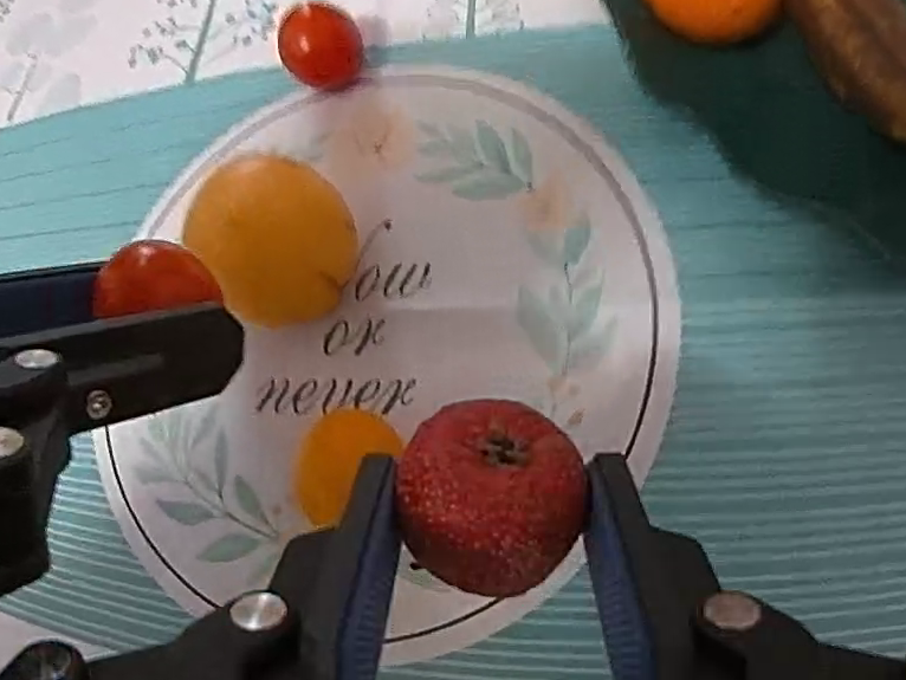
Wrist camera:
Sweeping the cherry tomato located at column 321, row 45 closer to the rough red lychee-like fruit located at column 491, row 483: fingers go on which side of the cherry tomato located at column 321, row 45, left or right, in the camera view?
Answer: Left
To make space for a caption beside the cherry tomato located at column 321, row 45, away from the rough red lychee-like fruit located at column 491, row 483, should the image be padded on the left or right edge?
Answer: Left
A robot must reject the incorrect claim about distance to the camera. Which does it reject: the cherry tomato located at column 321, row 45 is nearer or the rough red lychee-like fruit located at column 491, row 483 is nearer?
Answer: The cherry tomato is nearer
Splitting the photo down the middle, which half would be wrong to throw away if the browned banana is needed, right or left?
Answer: Right
